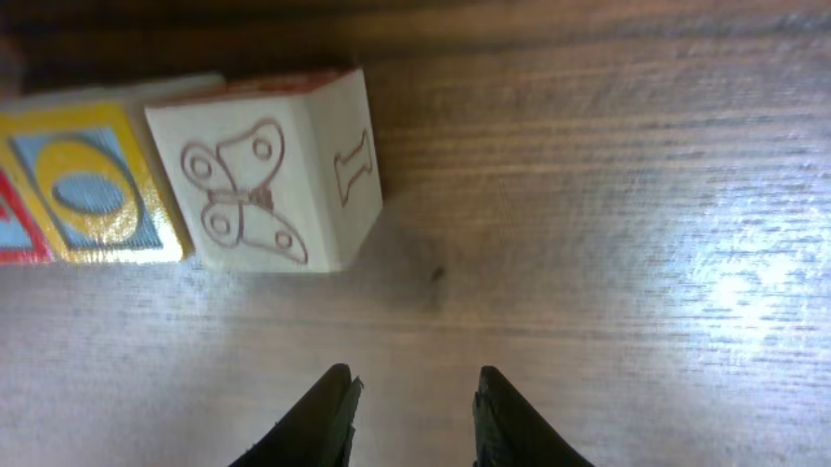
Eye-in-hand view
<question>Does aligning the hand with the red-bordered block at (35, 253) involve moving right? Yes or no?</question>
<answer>No.</answer>
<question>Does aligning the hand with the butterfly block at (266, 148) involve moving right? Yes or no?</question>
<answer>No.</answer>
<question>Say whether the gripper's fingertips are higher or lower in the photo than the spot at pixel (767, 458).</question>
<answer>Higher.</answer>
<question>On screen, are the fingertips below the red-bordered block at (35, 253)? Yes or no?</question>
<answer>Yes.</answer>
